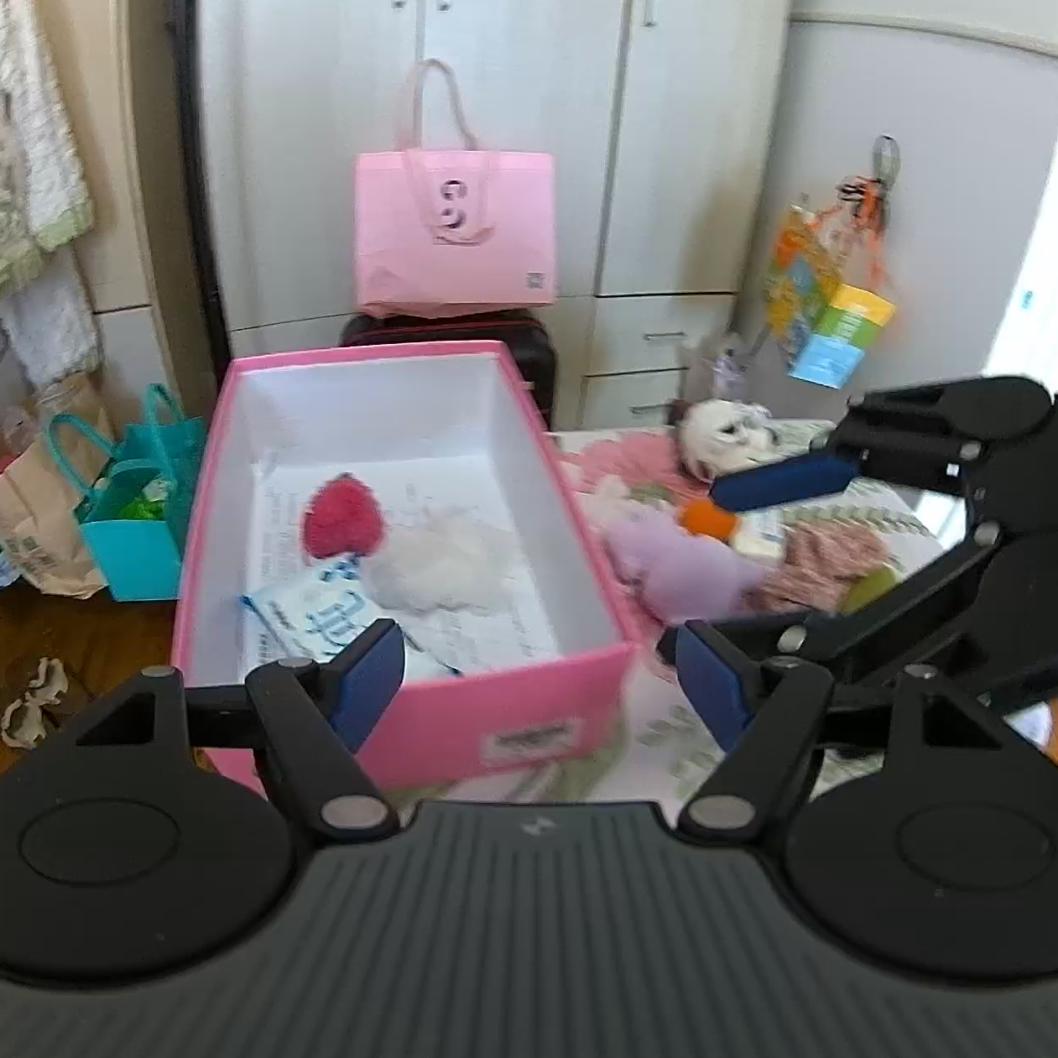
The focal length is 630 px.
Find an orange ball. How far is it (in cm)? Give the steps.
Position in the image: (696, 522)
Endpoints: (683, 507), (733, 532)
Span in the image = sqrt((733 - 683)^2 + (532 - 507)^2) = 56 px
Actual span ≈ 4.2 cm
Depth = focal length * actual span / span in the image = 630 * 4.2 / 56 = 47.2 cm
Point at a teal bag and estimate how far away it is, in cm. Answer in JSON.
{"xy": [142, 570], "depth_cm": 86.6}
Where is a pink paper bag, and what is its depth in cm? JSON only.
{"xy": [454, 230], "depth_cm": 90.5}
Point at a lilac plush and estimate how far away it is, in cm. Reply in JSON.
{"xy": [683, 575], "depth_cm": 40.2}
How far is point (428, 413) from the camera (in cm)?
48.4
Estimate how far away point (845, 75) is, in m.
0.833
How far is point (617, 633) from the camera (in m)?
0.281
